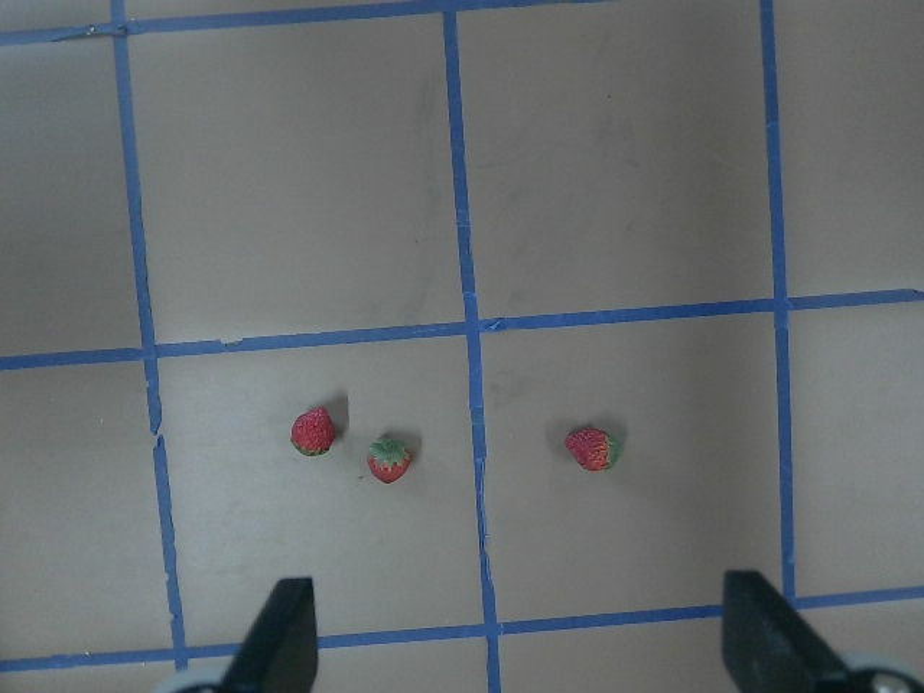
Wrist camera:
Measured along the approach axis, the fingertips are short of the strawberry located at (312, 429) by 32.0 cm.
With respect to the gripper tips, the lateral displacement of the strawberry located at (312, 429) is 12.5 cm to the left.
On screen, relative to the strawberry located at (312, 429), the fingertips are lower.
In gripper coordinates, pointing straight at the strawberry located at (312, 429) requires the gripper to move down.
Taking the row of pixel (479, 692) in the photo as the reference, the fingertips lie above it.
